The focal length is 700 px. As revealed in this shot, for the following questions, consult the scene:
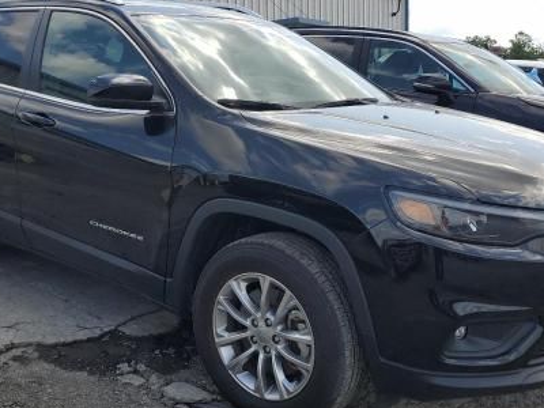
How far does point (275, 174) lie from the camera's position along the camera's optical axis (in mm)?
2781

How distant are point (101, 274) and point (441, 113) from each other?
1.91 metres

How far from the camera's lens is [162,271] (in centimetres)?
320

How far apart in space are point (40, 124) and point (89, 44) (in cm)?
50

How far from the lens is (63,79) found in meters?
3.71

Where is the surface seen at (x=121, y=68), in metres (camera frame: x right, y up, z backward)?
(-0.75, 0.68, -3.49)

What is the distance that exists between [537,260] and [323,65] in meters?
1.99

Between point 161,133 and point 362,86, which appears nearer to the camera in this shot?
point 161,133

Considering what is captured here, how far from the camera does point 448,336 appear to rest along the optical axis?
2489 millimetres

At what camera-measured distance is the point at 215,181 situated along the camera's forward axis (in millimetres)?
2955

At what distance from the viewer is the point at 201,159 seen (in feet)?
9.88

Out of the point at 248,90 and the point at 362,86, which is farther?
the point at 362,86

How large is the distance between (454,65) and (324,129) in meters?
3.60

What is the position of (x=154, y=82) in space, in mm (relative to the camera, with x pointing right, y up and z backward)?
(-558, 577, -3312)

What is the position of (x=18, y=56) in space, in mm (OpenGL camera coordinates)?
(-1456, 848, -3979)

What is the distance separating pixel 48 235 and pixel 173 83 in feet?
3.77

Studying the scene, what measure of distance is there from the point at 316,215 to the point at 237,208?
37cm

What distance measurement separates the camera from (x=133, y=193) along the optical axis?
325 cm

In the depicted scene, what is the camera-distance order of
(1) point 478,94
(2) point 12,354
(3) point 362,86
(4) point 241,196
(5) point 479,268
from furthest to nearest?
1. (1) point 478,94
2. (3) point 362,86
3. (2) point 12,354
4. (4) point 241,196
5. (5) point 479,268

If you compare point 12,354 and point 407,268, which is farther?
point 12,354

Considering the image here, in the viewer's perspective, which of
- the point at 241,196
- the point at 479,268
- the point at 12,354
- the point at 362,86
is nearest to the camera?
the point at 479,268

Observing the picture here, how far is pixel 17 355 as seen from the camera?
339 centimetres

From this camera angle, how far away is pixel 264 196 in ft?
9.23
